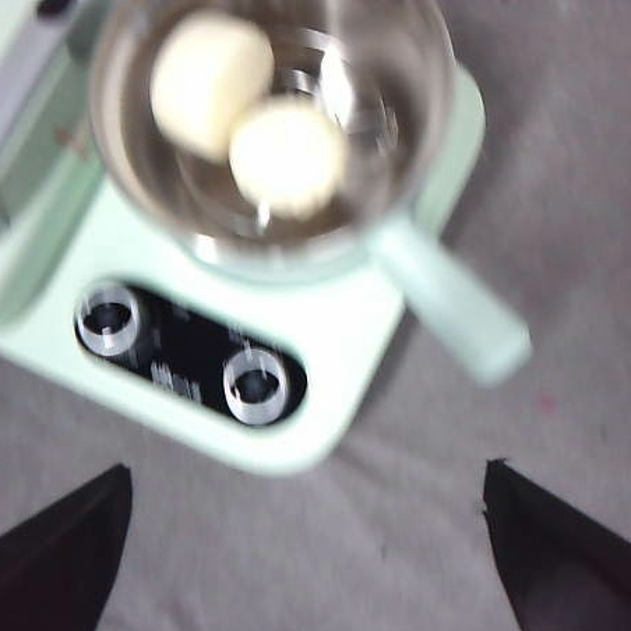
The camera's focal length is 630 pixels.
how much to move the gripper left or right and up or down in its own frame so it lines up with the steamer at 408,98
right: 4.5 centimetres and up: 6.8 centimetres

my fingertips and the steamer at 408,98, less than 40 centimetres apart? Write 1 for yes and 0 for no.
1

